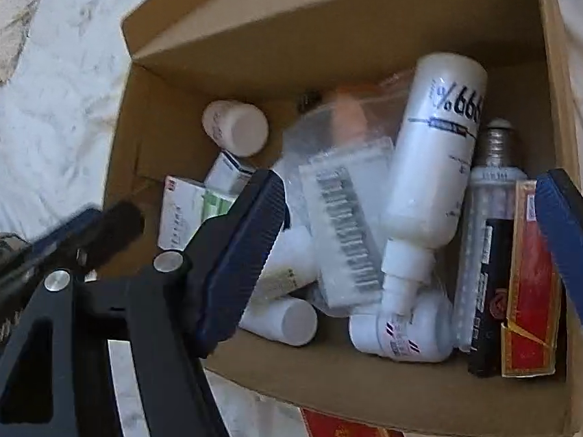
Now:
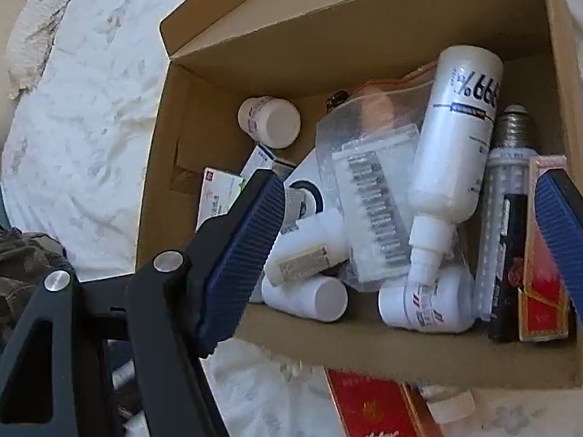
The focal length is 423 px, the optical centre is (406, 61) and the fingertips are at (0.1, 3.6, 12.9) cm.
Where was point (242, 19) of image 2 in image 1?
[209, 16]
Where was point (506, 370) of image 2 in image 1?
[488, 412]
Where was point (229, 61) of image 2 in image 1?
[193, 62]
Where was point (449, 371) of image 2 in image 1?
[425, 409]
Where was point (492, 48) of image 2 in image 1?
[476, 56]
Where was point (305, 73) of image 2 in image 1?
[274, 76]
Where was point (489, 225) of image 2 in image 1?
[469, 250]
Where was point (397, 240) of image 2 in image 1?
[369, 263]
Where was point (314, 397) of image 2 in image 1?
[285, 419]
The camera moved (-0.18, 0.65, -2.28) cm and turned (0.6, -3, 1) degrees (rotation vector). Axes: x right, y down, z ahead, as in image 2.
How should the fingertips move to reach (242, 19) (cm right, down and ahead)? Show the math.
Same point in image 1: (209, 16)
Lens distortion: too large to triangulate
Estimated depth ≈ 29.9 cm
Right of the camera ≈ -12.3 cm
Down from the camera ≈ -3.2 cm
Offset = (right, down, depth) - fingertips = (-12.3, -3.2, 29.9) - (0.1, 3.6, 12.9) = (-12.4, -6.8, 17.0) cm
Between the fingers? no
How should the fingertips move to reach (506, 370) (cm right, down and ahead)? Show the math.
Same point in image 1: (488, 412)
Lens distortion: too large to triangulate
Estimated depth ≈ 13.4 cm
Right of the camera ≈ 4.0 cm
Down from the camera ≈ 12.5 cm
Offset = (right, down, depth) - fingertips = (4.0, 12.5, 13.4) - (0.1, 3.6, 12.9) = (3.9, 8.9, 0.5) cm
Between the fingers? no
